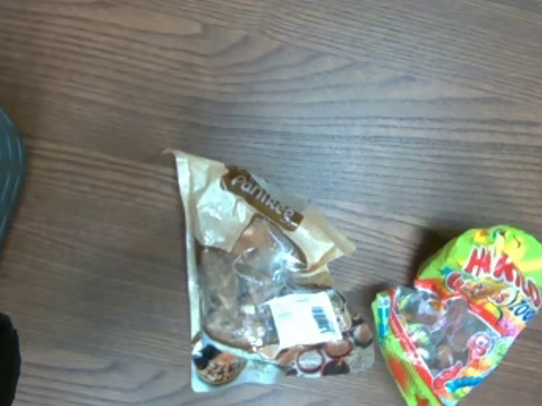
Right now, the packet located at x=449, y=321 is 34.5 centimetres from the gripper tips.
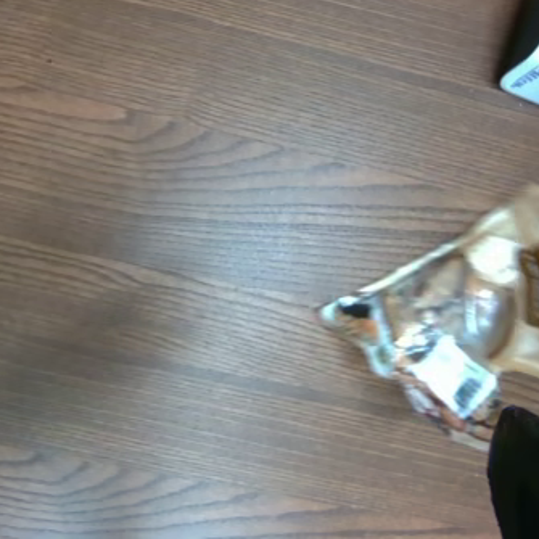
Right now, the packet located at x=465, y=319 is 41.4 centimetres from the gripper tips.
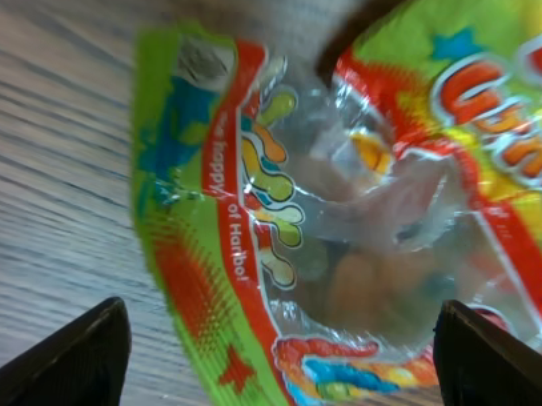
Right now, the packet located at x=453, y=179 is 6.4 centimetres from the gripper tips.
